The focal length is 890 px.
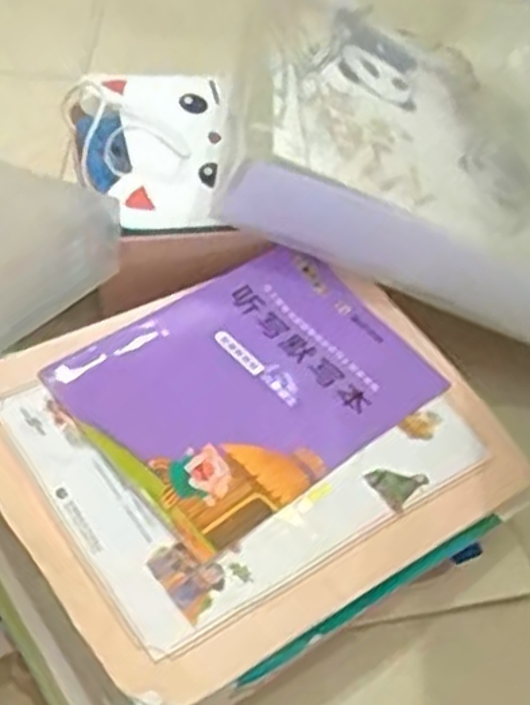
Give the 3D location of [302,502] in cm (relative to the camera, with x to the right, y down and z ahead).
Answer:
(1.9, 7.8, 46.8)

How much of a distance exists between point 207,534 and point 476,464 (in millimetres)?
170

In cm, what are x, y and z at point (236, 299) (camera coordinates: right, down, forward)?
(-1.8, -3.3, 55.3)

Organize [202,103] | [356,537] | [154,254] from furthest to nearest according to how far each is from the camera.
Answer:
[202,103]
[154,254]
[356,537]

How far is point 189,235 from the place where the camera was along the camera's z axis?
1.886 ft

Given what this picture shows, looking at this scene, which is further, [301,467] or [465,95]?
[465,95]

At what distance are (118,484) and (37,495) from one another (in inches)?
1.69

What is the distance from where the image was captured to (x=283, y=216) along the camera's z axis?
2.270 feet

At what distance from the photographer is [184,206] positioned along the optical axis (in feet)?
1.934

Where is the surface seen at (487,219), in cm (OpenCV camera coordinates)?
(14.9, -9.0, 61.1)

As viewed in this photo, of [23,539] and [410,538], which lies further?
[410,538]

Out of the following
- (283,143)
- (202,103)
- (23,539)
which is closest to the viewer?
(23,539)

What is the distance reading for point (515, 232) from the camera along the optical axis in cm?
62.0

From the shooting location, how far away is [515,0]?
1103mm

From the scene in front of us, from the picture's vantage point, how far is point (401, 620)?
21.09 inches

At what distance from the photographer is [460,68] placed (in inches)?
28.34

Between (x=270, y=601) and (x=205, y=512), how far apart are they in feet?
0.183

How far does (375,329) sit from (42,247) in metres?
0.224

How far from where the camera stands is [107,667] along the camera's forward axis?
0.382 m

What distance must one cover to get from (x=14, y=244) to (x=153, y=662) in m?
0.306

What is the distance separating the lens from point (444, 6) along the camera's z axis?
3.935ft

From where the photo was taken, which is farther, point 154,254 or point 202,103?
point 202,103

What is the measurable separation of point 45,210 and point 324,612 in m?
0.320
